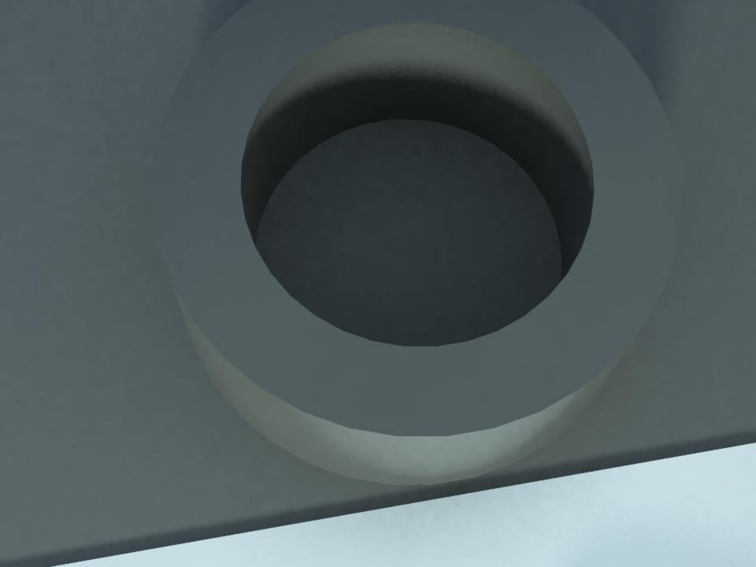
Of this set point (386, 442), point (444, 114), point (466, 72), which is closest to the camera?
point (386, 442)

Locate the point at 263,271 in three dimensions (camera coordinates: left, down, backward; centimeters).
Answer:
(2.4, -0.3, -29.2)

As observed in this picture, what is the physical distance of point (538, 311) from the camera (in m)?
0.29

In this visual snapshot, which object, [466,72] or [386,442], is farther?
[466,72]

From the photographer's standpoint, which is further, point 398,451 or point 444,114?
point 444,114

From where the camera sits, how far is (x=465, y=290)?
0.34m

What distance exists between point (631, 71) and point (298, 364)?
99 mm

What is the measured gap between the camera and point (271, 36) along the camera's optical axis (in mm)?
310

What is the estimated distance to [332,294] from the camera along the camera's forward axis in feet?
1.12

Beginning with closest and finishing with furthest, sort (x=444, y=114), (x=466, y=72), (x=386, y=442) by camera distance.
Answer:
(x=386, y=442)
(x=466, y=72)
(x=444, y=114)

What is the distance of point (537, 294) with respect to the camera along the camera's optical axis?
0.34 meters

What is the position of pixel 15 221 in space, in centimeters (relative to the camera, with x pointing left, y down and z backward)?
(9.0, -1.5, -34.6)

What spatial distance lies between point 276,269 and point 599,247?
87 millimetres

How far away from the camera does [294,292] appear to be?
34.1cm

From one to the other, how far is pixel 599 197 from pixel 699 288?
0.06 metres

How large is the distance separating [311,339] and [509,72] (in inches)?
3.20

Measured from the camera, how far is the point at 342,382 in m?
0.28

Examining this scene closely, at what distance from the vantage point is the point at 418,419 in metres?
0.28

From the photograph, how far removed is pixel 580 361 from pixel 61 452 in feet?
0.41

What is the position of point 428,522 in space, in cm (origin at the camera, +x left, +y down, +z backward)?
(-1.2, 5.5, -32.1)

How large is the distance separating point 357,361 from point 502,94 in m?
0.08

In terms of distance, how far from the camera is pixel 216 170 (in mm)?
299

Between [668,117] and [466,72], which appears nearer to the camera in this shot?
[466,72]
